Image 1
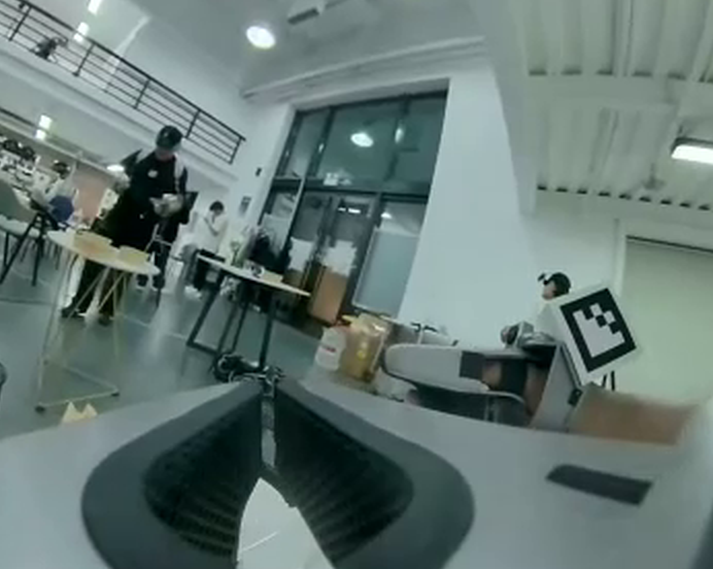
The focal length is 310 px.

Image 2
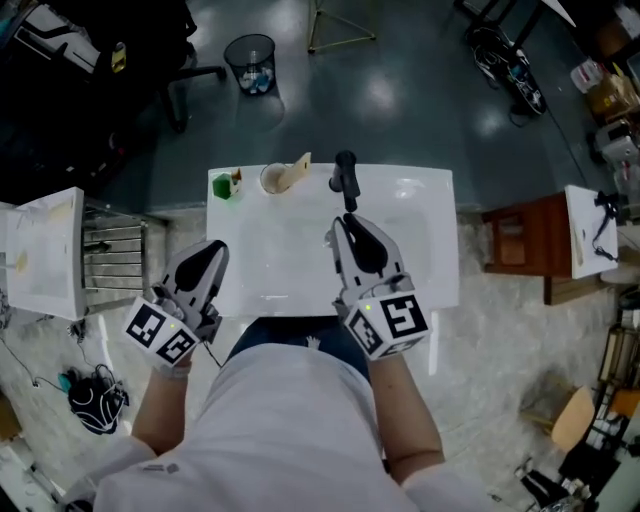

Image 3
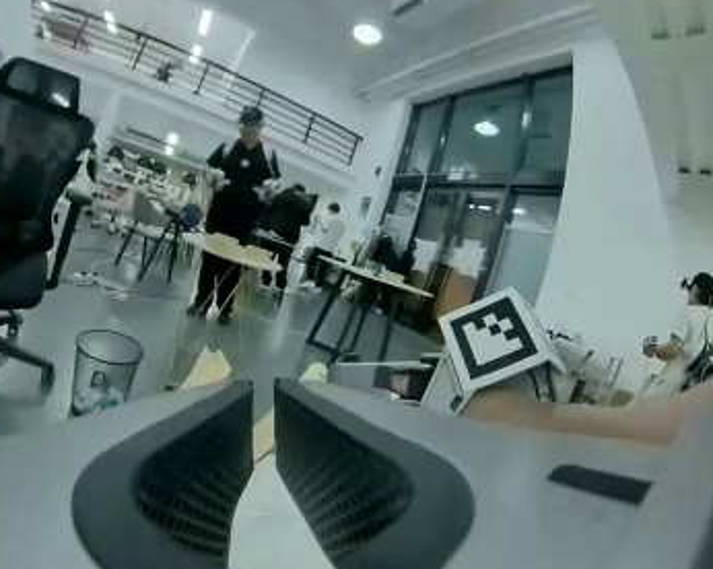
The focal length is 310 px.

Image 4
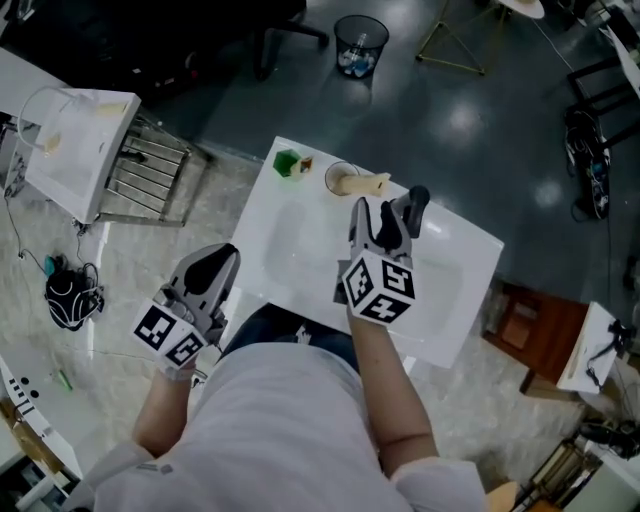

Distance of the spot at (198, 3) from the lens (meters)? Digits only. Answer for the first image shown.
3.78
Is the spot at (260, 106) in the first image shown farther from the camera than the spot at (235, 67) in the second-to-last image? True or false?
True.
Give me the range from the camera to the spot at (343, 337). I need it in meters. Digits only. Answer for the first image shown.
3.57
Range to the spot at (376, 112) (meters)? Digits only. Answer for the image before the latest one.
6.61
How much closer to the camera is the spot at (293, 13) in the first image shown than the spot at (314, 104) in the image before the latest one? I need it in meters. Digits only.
2.42
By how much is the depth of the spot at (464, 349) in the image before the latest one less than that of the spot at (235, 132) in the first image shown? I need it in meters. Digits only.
5.83
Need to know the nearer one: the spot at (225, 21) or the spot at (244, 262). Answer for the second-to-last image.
spot at (244, 262)
